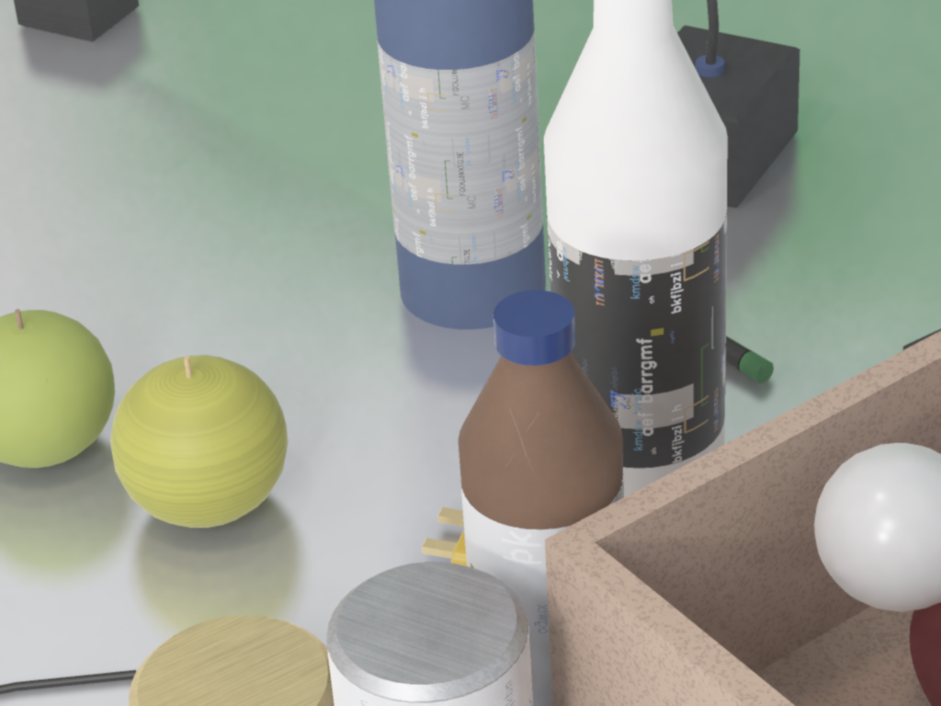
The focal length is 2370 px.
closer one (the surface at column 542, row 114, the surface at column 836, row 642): the surface at column 836, row 642
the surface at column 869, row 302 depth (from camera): 120.0 centimetres
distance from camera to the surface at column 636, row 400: 101.9 centimetres
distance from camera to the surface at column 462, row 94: 112.0 centimetres
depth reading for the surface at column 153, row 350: 120.2 centimetres
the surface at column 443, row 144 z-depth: 113.8 centimetres
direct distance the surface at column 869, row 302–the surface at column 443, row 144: 23.6 centimetres
